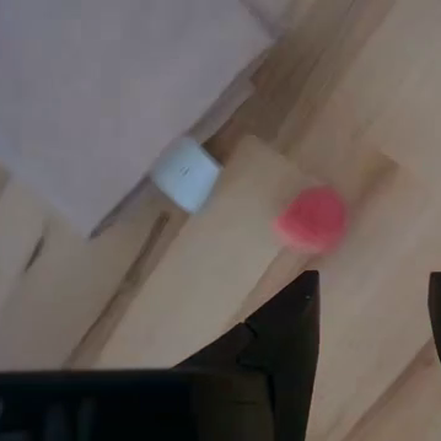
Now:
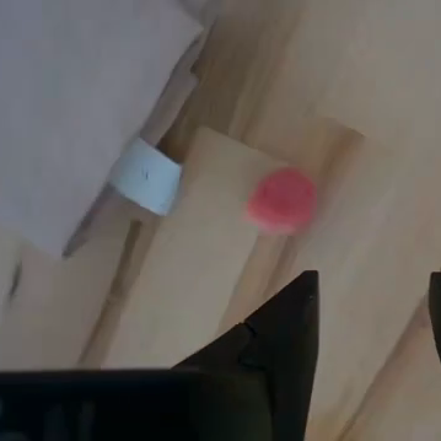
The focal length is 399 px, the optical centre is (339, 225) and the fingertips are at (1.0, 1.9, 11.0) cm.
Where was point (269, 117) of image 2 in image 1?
[315, 135]
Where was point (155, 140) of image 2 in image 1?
[202, 140]
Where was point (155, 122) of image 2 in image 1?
[206, 122]
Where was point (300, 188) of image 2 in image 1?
[333, 209]
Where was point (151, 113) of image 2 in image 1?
[206, 113]
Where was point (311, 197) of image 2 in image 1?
[342, 219]
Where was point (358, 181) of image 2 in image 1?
[390, 211]
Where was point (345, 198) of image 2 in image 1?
[374, 225]
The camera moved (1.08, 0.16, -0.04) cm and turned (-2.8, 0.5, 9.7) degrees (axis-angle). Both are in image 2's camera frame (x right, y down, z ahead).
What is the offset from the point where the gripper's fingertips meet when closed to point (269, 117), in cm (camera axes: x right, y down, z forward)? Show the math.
In image 1: (315, 135)
Lens distortion: small
Without the rotation = (315, 135) rotated by (2.8, -0.5, -9.7) degrees = (295, 120)
Shift in x = 295 - 269 = 26 px
Pixels from centre = 295 - 339 = -44 px
Depth = (focal length * move right - pixels from centre * move ahead) / shift = (399 * 1.08 - (-44) * (-0.04)) / 26 = (430.92 - 1.76) / 26 = 429.16 / 26 = 16.5 cm
Right of the camera = (x - centre x) * depth / focal length = (269 - 339) * 16.5 / 399 = -2.9 cm
Down from the camera = (y - centre y) * depth / focal length = (117 - 225) * 16.5 / 399 = -4.5 cm
From the fingertips = (right, down, depth) - fingertips = (-2.9, -4.5, 16.5) - (1.0, 1.9, 11.0) = (-3.9, -6.4, 5.5) cm
Between the fingers? no
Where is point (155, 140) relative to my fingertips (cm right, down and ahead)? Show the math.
In image 1: (202, 140)
Lens distortion: small
Without the rotation = (202, 140) rotated by (2.8, -0.5, -9.7) degrees = (182, 144)
Shift in x = 182 - 155 = 27 px
Pixels from centre = 182 - 339 = -157 px
Depth = (focal length * move right - pixels from centre * move ahead) / shift = (399 * 1.08 - (-157) * (-0.04)) / 27 = (430.92 - 6.28) / 27 = 424.64 / 27 = 15.7 cm
Right of the camera = (x - centre x) * depth / focal length = (155 - 339) * 15.7 / 399 = -7.2 cm
Down from the camera = (y - centre y) * depth / focal length = (140 - 225) * 15.7 / 399 = -3.3 cm
From the fingertips = (right, down, depth) - fingertips = (-7.2, -3.3, 15.7) - (1.0, 1.9, 11.0) = (-8.2, -5.2, 4.7) cm
Between the fingers? no
